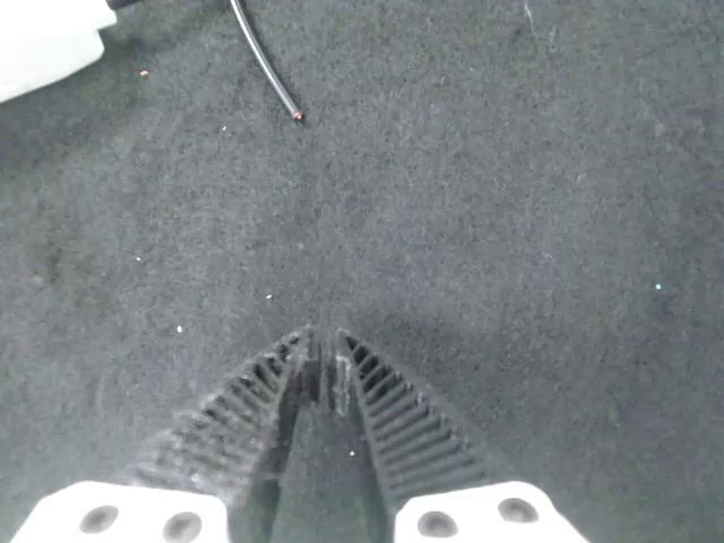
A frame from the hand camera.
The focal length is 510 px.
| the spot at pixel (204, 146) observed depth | 142 millimeters |
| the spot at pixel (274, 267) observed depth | 139 millimeters |
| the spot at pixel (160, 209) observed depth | 142 millimeters |
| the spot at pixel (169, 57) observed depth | 145 millimeters |
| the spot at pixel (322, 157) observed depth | 141 millimeters |
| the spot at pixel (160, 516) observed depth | 71 millimeters |
